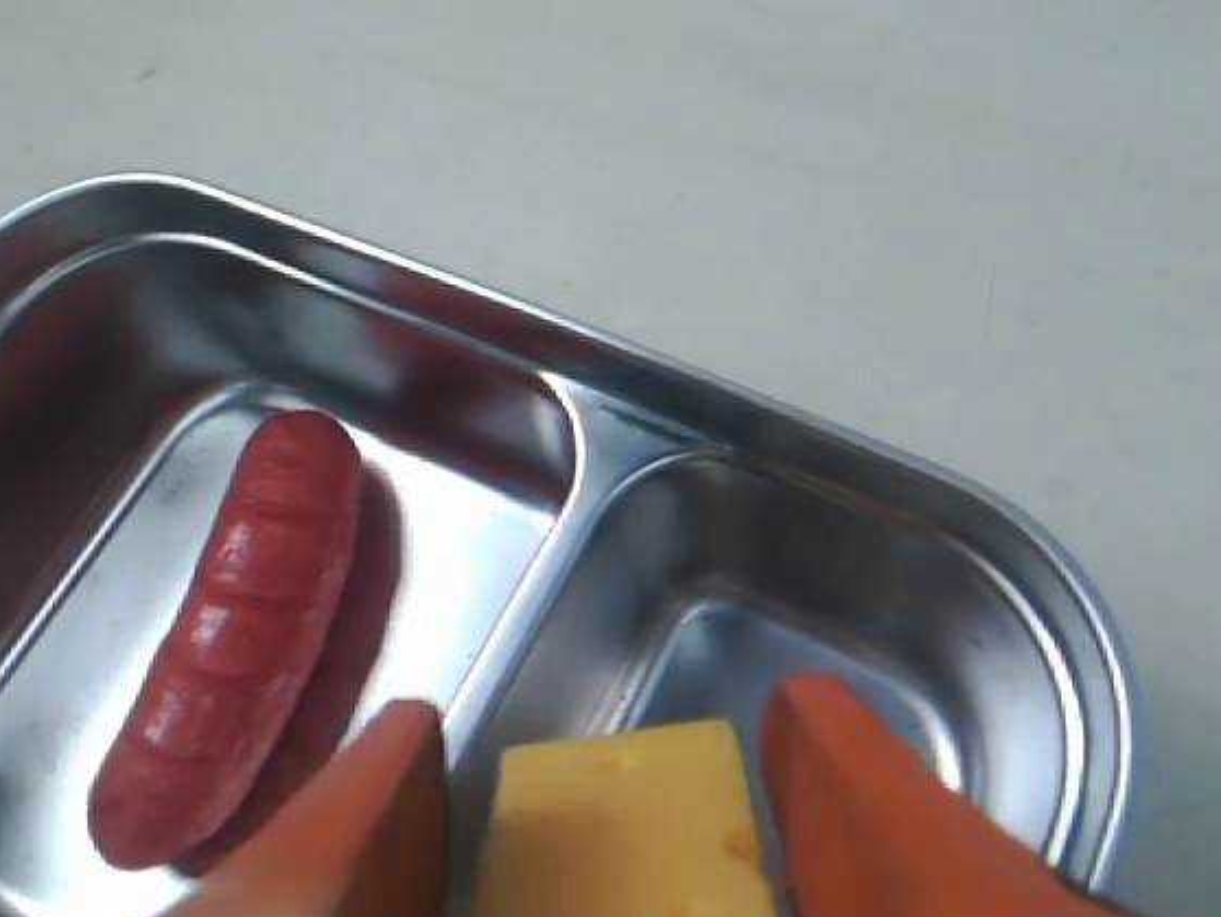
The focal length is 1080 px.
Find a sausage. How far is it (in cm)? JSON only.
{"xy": [243, 644], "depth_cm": 20.4}
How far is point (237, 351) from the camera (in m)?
0.25
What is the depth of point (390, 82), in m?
0.29
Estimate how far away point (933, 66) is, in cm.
26.6
